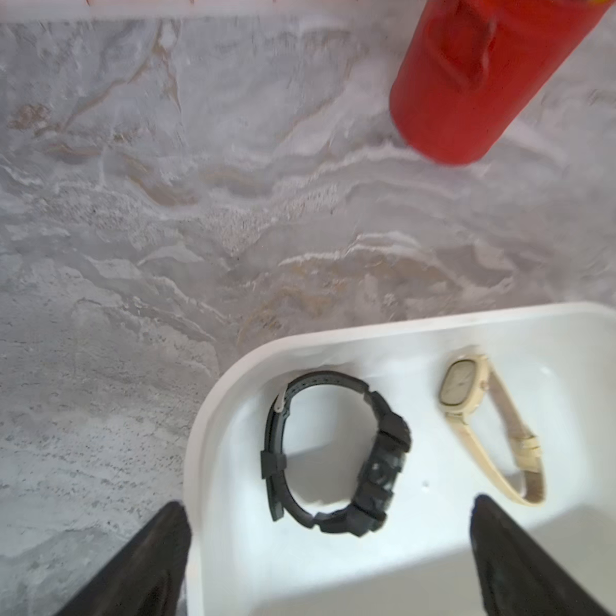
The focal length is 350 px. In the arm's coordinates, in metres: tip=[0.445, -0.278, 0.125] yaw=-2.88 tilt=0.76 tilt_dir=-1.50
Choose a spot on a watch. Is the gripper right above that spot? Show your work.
Watch: at (360, 518)
Spot straight below the gripper: (297, 465)
Gap right in the picture ≈ 0.025 m
Gap up in the picture ≈ -0.017 m
Picture right, in the arm's axes = (cos(yaw), sin(yaw)) = (cos(-2.88), sin(-2.88)) = (-0.966, -0.259)
Picture up, in the arm's axes = (-sin(yaw), cos(yaw)) = (0.259, -0.966)
Move = gap right × picture right + gap up × picture up = 0.025 × (-0.966, -0.259) + (-0.017) × (0.259, -0.966) = (-0.029, 0.010) m
New position = tip + move = (0.445, -0.278) + (-0.029, 0.010) = (0.416, -0.268) m
Distance to move = √((-0.029)² + 0.010²) = 0.031 m
Lined up (within 0.02 m)? 0.031 ≥ 0.02, so no
